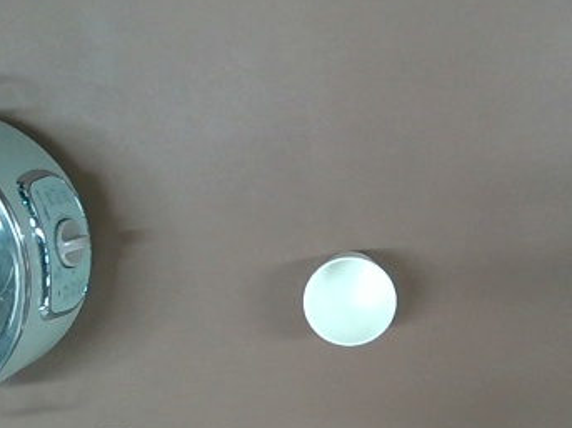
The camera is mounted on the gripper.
**Would the upright cup at <349, 302> be more than 80 cm from the camera in this shot?**
No

**How far is the spot at <297, 52> from me, looking through this camera (centimeters)? Leave out the unit.**
60.0

**How far back from the lens is the spot at <354, 82> (centimeters)? Leave out the unit.**
59.7

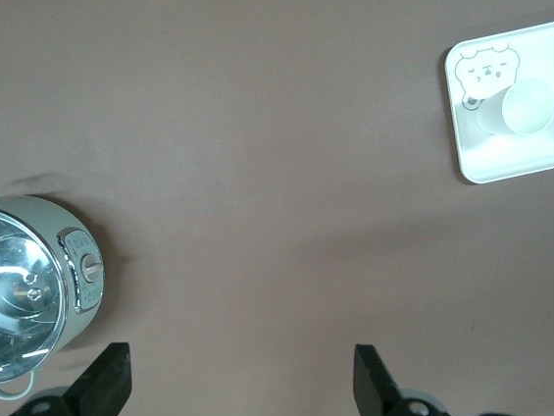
**Would the tray at <514, 158> be more than 100 cm from the camera in this shot?**
No

**How far is the spot at <35, 336> from me, looking through this camera (centimeters)? Leave out the unit.**
52.3

**How far back from the lens is the spot at <493, 30> (centimeters)? Leave out the unit.**
60.8

